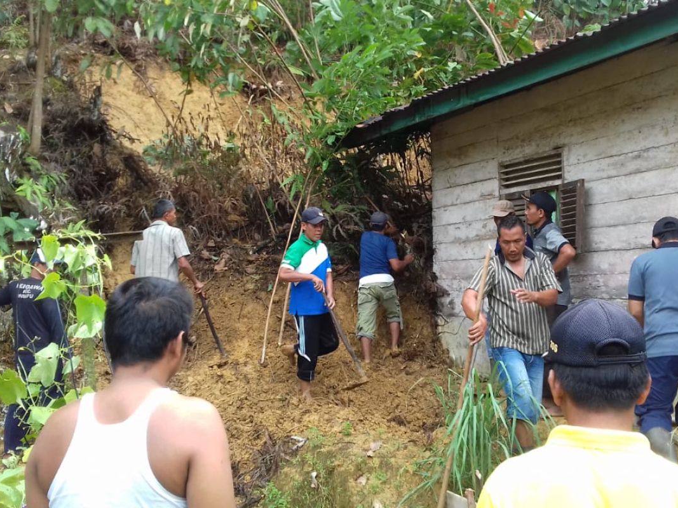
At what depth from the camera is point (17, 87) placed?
9290mm

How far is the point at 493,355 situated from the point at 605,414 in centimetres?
262

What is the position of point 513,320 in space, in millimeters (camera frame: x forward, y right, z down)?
(3605, 1179, 450)

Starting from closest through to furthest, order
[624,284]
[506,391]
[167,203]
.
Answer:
1. [506,391]
2. [624,284]
3. [167,203]

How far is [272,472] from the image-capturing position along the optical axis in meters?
4.44

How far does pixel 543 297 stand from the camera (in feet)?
11.6

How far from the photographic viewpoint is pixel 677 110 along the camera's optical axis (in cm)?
406

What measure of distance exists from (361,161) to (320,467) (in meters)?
4.20

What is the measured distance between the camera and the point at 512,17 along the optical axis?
23.3 feet

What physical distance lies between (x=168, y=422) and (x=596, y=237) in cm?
423

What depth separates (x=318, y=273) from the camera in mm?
5097

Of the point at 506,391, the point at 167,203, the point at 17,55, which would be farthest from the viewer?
the point at 17,55

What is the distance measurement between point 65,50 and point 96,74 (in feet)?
2.09

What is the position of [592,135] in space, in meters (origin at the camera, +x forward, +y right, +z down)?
(4.66, 2.23, -1.04)

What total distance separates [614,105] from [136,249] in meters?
4.73

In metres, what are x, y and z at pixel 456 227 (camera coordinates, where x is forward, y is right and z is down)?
(6.12, 1.35, -0.31)

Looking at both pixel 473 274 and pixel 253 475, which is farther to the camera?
pixel 473 274

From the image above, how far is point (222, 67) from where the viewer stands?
7.23 m

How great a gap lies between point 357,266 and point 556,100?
3375mm

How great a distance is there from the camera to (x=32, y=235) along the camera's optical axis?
5932 millimetres

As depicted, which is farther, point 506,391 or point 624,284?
point 624,284

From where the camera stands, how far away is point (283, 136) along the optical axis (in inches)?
314

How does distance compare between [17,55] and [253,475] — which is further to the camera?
[17,55]
